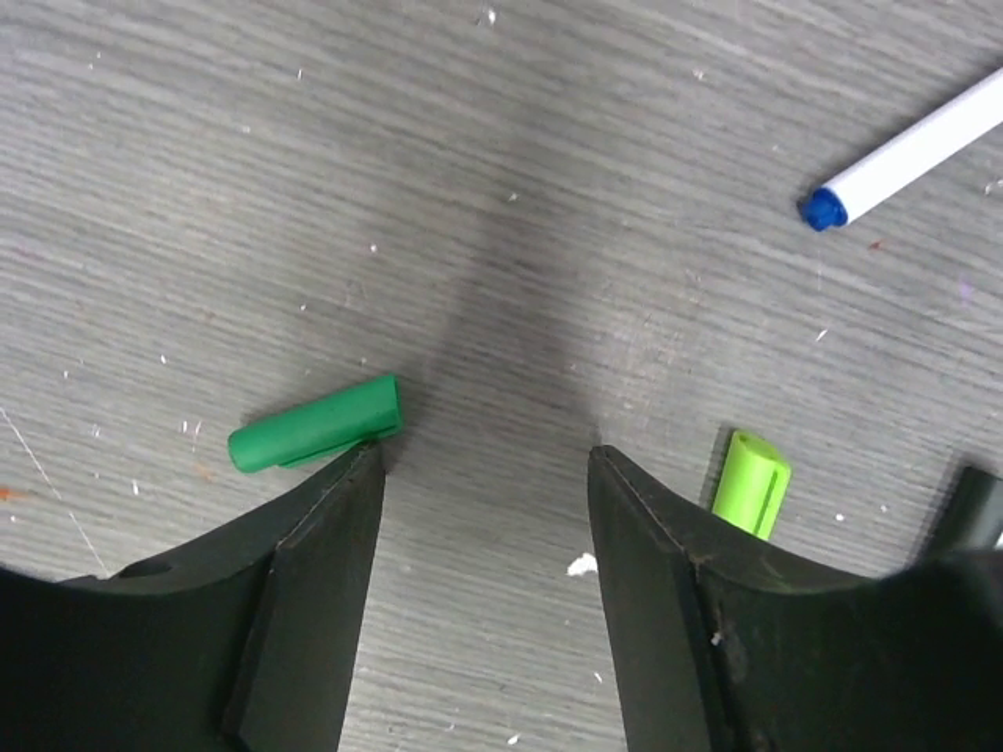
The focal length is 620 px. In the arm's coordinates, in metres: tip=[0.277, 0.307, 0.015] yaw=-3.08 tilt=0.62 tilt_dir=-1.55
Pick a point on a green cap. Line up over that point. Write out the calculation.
Green cap: at (318, 430)
Going straight down, the gripper lands at: (483, 451)
Offset right in the image ≈ -0.039 m
Offset up in the image ≈ 0.008 m
Image right, in the arm's axes = (cos(yaw), sin(yaw)) = (cos(-3.08), sin(-3.08)) = (-0.998, -0.062)
Image up, in the arm's axes = (-sin(yaw), cos(yaw)) = (0.062, -0.998)
Move = offset right · image right + offset up · image up = -0.039 · (-0.998, -0.062) + 0.008 · (0.062, -0.998) = (0.039, -0.006) m
New position = tip + move = (0.277, 0.307) + (0.039, -0.006) = (0.316, 0.301) m
Distance to move = √(0.039² + (-0.006)²) = 0.039 m
Lined up to begin with (within 0.02 m)? 0.039 ≥ 0.02, so no
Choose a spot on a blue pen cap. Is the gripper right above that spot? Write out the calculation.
Blue pen cap: at (823, 210)
Going straight down, the gripper lands at: (483, 451)
Offset right in the image ≈ 0.073 m
Offset up in the image ≈ 0.058 m
Image right, in the arm's axes = (cos(yaw), sin(yaw)) = (cos(-3.08), sin(-3.08)) = (-0.998, -0.062)
Image up, in the arm's axes = (-sin(yaw), cos(yaw)) = (0.062, -0.998)
Move = offset right · image right + offset up · image up = 0.073 · (-0.998, -0.062) + 0.058 · (0.062, -0.998) = (-0.069, -0.062) m
New position = tip + move = (0.277, 0.307) + (-0.069, -0.062) = (0.208, 0.245) m
Distance to move = √((-0.069)² + (-0.062)²) = 0.093 m
Lined up (within 0.02 m)? 0.093 ≥ 0.02, so no
